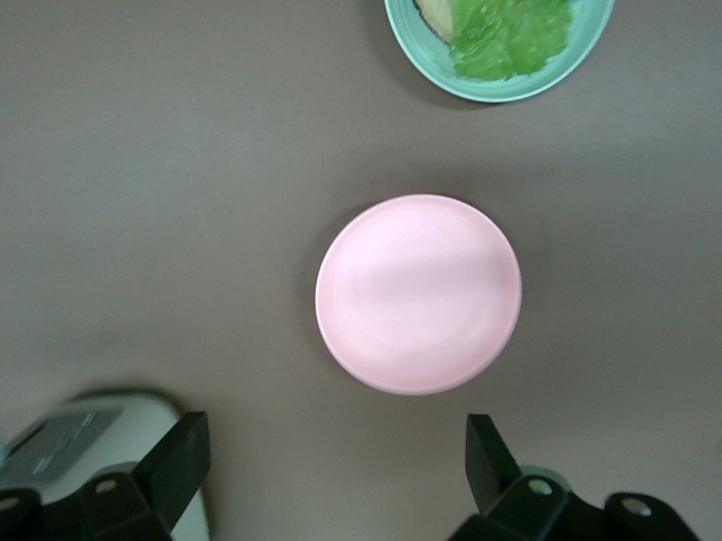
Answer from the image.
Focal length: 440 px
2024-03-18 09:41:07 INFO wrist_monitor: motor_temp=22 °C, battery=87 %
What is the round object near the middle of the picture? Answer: A pink plate
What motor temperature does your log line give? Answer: The log line gives a motor temperature of 22 °C.
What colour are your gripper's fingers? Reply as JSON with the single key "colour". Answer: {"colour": "black"}
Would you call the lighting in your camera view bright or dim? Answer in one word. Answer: Dim
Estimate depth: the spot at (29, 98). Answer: 38.9 centimeters
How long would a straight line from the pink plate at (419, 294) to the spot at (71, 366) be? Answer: 36.6 centimeters
